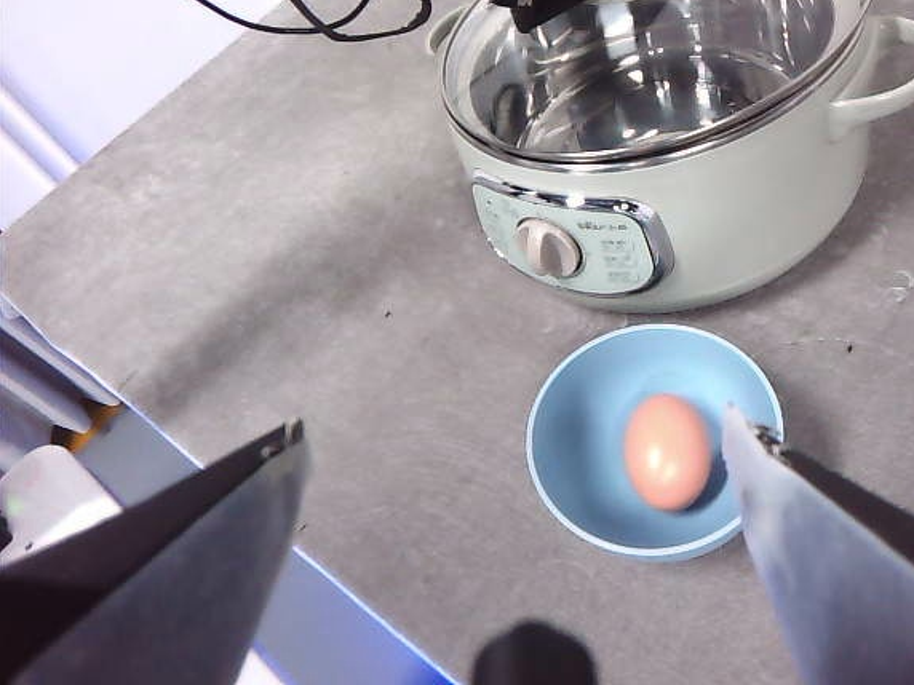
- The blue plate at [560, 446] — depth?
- 37.1cm.
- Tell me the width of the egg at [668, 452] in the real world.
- 4.3cm.
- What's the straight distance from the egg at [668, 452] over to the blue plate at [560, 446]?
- 5.6cm.
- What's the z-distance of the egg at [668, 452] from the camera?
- 35.1cm.
